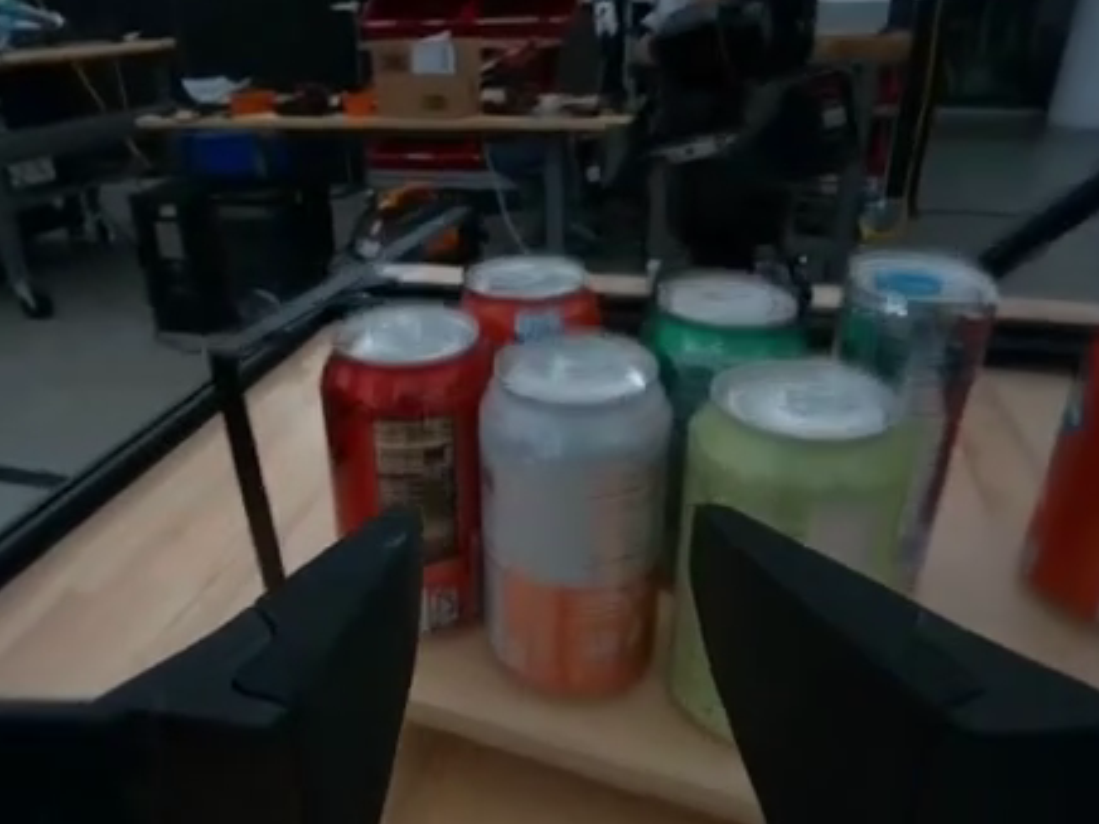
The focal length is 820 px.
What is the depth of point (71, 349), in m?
2.990
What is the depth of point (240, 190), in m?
3.043
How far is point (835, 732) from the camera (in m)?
0.072
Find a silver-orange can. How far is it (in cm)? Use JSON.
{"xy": [573, 510], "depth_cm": 25.8}
